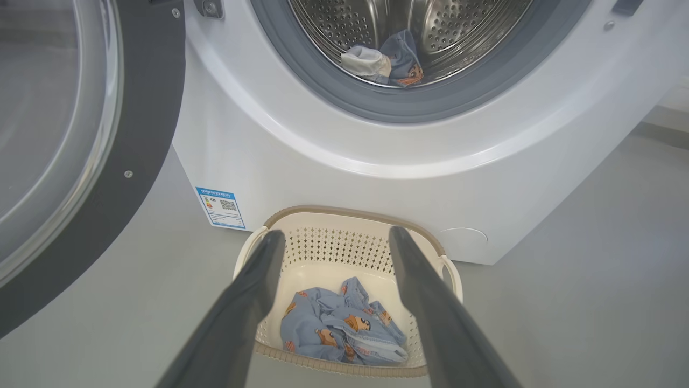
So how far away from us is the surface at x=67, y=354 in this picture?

The surface at x=67, y=354 appears at a camera distance of 340 mm.

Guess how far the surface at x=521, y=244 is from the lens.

The depth of the surface at x=521, y=244 is 551 mm.

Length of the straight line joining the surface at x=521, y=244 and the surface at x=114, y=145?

Between the surface at x=521, y=244 and the surface at x=114, y=145, the distance is 674 mm.

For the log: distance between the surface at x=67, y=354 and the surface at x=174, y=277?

Measured in 3D, the distance from the surface at x=67, y=354 to the surface at x=174, y=277 is 162 mm.

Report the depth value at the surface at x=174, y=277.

The distance from the camera to the surface at x=174, y=277 comes out to 436 mm.

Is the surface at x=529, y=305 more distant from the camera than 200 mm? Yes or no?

yes

